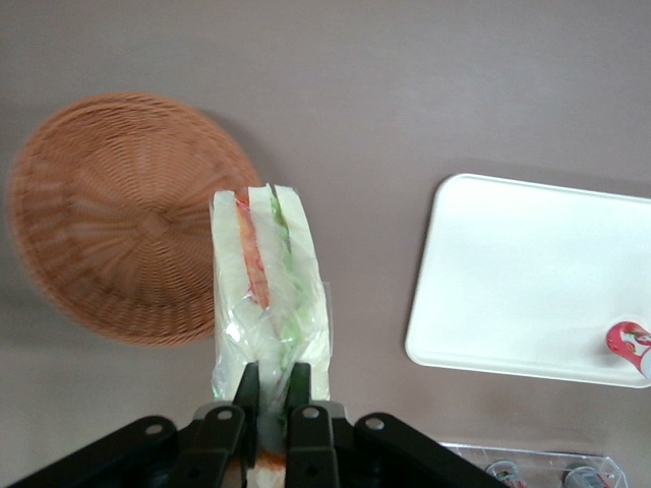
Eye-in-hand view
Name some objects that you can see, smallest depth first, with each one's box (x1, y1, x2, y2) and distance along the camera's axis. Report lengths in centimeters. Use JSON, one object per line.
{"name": "brown wicker basket", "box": [9, 93, 259, 346], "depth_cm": 47.8}
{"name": "white tray", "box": [406, 174, 651, 387], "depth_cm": 52.5}
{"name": "clear plastic container", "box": [442, 443, 629, 488], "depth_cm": 61.1}

